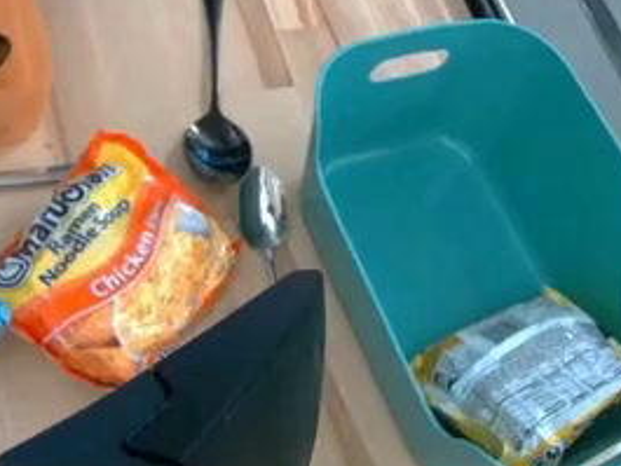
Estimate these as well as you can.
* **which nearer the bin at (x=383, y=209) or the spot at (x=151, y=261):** spot at (x=151, y=261)
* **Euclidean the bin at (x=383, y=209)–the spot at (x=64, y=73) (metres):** 0.232
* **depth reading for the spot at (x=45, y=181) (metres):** 0.493
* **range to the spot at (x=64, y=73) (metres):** 0.531
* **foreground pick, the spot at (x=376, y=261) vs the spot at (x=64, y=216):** spot at (x=64, y=216)
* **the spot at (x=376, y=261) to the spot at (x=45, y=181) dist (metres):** 0.213
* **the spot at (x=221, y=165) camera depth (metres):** 0.506
